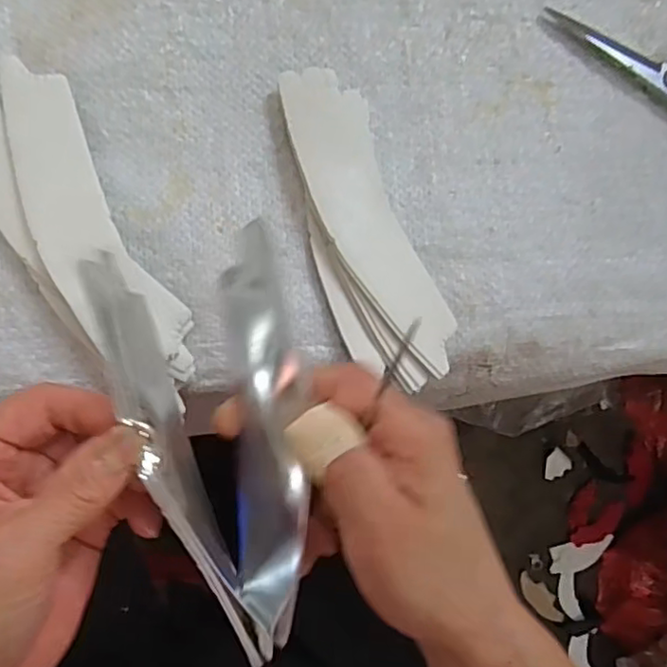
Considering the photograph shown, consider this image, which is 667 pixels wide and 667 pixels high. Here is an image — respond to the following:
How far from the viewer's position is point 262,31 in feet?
1.11

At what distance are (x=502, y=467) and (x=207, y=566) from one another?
931 mm

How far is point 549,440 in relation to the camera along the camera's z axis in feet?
3.60

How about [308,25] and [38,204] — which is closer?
[38,204]

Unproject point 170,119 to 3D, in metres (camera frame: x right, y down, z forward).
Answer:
(-0.080, -0.099, 0.318)

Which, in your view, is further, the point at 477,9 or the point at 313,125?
the point at 477,9

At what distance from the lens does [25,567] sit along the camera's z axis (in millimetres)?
175

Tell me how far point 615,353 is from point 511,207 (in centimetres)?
9.6

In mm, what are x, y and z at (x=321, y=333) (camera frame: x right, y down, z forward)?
(-7, 3, 310)

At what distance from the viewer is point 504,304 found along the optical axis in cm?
33.6

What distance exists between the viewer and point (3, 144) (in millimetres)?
280

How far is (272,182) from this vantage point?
0.32 m

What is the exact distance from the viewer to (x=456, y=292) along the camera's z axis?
0.33 metres

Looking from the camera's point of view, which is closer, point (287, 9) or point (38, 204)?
point (38, 204)

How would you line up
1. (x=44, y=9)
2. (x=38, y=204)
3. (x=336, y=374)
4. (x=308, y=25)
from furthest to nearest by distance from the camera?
(x=308, y=25), (x=44, y=9), (x=38, y=204), (x=336, y=374)

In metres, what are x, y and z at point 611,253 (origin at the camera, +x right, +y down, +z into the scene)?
(0.145, -0.038, 0.357)

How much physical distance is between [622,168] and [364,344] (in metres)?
0.18

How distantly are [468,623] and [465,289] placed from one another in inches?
6.97

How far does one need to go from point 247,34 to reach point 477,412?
73.6 centimetres

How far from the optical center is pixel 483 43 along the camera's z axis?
0.37m

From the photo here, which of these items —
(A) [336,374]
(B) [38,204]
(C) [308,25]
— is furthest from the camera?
(C) [308,25]

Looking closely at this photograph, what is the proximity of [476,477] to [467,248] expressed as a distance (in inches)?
30.45

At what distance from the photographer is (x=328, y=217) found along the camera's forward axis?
0.31 meters
